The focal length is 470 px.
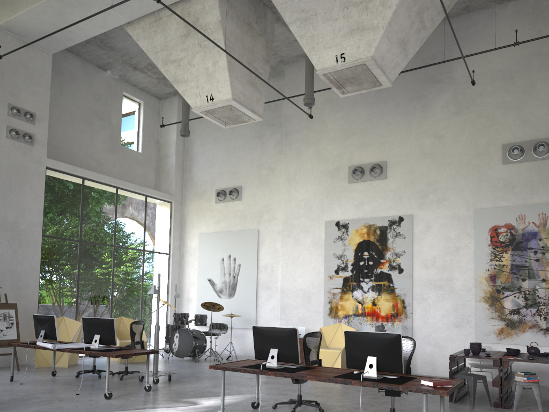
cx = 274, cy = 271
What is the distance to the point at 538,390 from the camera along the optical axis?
697 centimetres

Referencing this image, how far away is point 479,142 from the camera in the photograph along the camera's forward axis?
10845 mm

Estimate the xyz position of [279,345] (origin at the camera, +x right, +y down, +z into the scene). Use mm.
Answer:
(61, 983, 6290)

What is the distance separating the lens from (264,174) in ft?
47.4

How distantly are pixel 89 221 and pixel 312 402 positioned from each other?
2940 cm

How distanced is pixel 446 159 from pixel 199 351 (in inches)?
317

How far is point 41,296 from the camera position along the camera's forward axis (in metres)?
55.1

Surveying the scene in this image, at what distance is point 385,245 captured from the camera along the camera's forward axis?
38.7 feet

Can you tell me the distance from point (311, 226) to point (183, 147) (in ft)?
19.8

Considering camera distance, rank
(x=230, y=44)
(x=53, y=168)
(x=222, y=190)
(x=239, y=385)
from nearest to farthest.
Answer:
(x=239, y=385) < (x=230, y=44) < (x=53, y=168) < (x=222, y=190)

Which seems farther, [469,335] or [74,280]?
[74,280]

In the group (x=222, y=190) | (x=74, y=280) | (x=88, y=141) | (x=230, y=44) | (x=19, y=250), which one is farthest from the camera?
(x=74, y=280)

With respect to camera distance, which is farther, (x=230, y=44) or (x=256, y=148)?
(x=256, y=148)

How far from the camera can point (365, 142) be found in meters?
12.3

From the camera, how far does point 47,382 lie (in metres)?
8.91

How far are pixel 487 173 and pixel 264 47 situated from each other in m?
5.87

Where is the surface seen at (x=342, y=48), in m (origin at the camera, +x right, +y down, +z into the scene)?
(1.24, -4.04, 8.53)

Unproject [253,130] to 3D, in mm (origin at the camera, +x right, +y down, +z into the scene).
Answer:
(-647, -4415, 14762)

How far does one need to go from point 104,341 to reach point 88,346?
2.51 feet

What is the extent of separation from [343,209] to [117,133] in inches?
299

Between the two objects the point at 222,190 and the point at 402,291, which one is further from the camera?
the point at 222,190

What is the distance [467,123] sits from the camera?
36.1 ft

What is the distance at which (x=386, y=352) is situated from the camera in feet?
18.1
